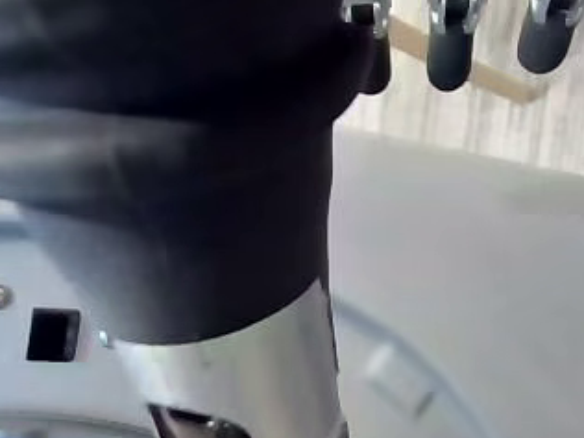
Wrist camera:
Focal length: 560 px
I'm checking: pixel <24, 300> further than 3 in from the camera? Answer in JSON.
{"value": true}
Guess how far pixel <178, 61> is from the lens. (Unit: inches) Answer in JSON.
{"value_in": 1.8}
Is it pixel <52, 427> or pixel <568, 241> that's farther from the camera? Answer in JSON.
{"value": "pixel <568, 241>"}
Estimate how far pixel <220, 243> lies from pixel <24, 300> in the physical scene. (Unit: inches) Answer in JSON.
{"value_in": 6.5}
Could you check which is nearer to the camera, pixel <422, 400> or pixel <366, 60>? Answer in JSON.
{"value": "pixel <366, 60>"}
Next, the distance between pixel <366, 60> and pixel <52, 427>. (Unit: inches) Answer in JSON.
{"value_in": 7.3}
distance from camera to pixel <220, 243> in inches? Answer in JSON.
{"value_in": 2.1}
